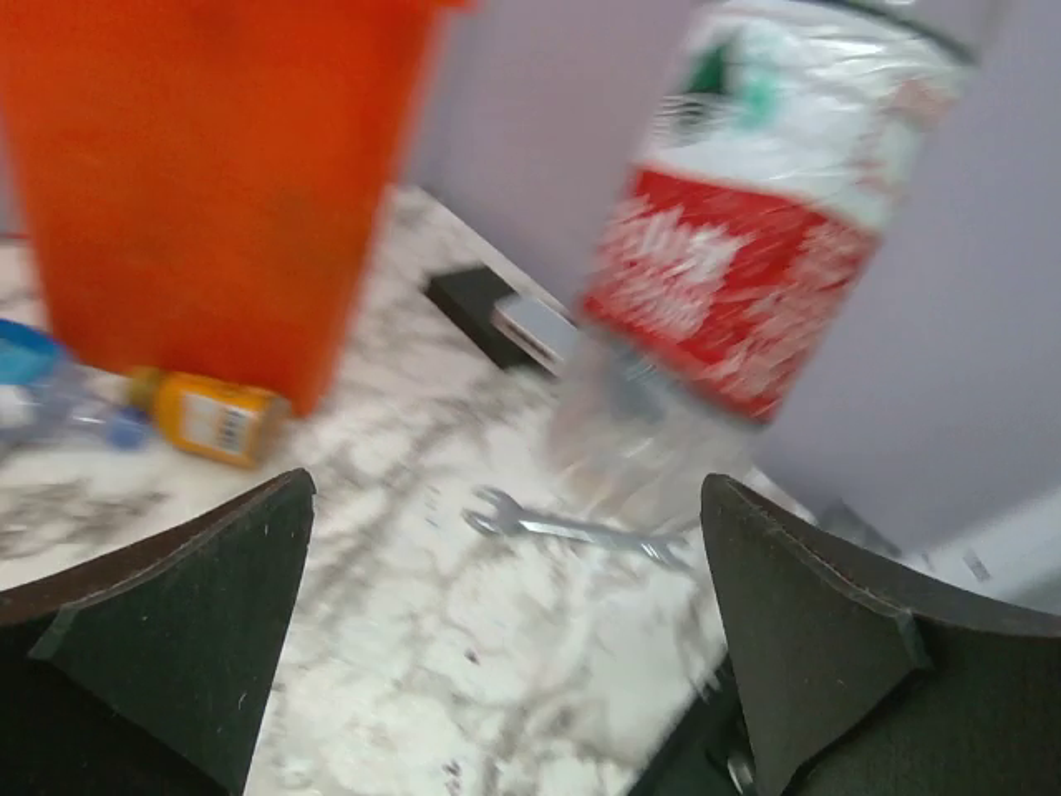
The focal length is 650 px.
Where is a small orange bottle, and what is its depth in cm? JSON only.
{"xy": [222, 422], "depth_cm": 48.4}
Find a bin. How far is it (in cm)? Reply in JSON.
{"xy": [204, 145], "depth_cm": 40.2}
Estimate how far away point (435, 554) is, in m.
0.532
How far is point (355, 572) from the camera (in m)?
0.494
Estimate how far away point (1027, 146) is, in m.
0.565
